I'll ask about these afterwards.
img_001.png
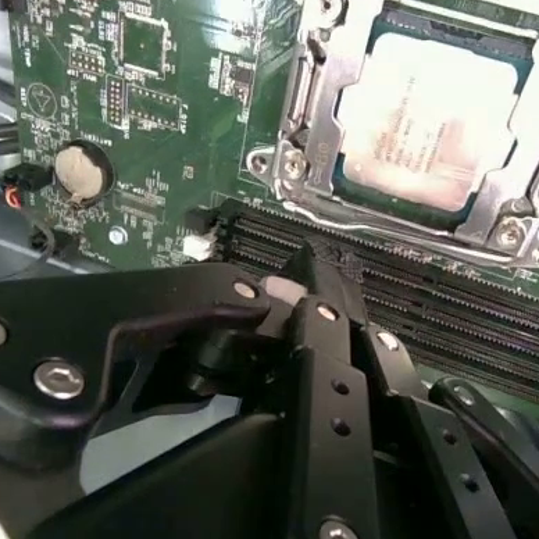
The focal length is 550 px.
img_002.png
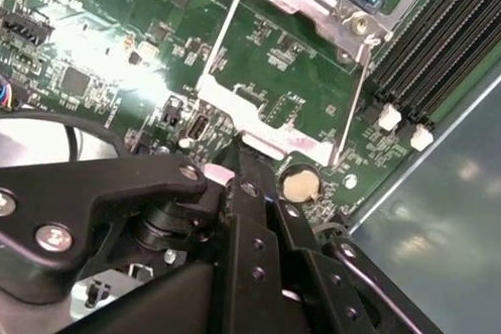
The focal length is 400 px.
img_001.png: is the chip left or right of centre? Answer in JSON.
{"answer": "right"}
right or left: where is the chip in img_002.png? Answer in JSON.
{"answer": "left"}
